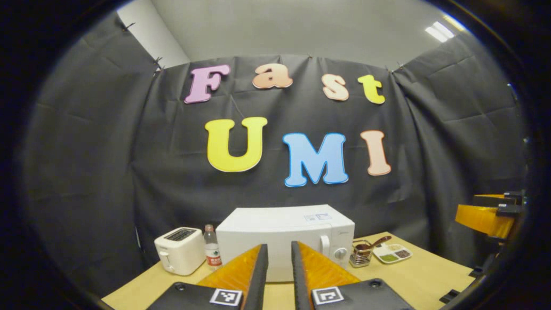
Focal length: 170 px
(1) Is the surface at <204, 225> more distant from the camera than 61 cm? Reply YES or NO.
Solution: YES
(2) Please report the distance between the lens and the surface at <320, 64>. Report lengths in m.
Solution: 1.115 m
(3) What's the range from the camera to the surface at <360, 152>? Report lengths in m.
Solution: 0.927 m
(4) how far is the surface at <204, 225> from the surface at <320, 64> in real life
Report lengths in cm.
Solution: 146.5 cm
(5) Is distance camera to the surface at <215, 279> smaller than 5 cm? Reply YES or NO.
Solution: NO
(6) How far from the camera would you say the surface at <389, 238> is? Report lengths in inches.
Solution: 16.9 in
